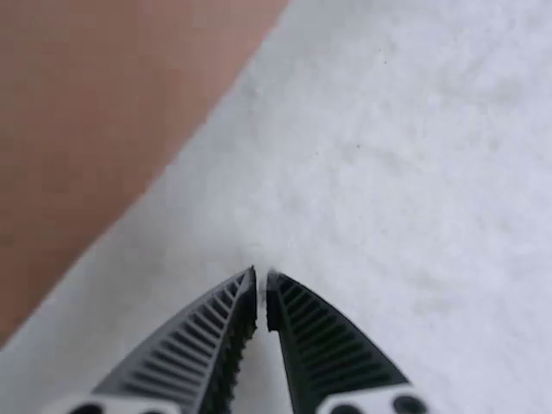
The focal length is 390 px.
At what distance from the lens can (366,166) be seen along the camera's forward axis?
162mm

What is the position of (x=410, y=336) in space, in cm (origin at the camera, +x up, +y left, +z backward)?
(-4.9, -5.3, -14.6)

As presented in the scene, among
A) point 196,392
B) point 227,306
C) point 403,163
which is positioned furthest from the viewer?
point 403,163

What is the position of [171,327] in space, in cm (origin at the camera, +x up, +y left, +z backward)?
(-3.1, 2.4, -9.7)

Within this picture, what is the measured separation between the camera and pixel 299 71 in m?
0.175

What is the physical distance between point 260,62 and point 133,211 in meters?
0.088

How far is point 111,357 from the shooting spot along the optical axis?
162 mm

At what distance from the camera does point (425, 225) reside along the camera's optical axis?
0.153 meters

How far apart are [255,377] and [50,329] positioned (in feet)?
0.301

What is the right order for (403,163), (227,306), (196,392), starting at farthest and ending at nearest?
(403,163), (227,306), (196,392)

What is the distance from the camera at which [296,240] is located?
6.33 inches

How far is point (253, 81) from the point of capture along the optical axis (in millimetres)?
178

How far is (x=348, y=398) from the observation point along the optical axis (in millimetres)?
75

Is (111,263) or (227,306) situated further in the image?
(111,263)

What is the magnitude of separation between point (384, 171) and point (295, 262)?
52mm

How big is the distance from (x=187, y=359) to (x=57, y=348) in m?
0.109

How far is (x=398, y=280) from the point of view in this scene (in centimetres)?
15.0

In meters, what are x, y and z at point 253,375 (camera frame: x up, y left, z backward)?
(-0.066, 0.006, -0.151)

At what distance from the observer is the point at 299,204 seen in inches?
6.45

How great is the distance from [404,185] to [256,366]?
0.092 meters

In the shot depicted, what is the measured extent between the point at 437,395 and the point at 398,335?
0.94 inches

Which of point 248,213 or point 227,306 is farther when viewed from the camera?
point 248,213

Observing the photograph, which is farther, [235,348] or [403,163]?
[403,163]
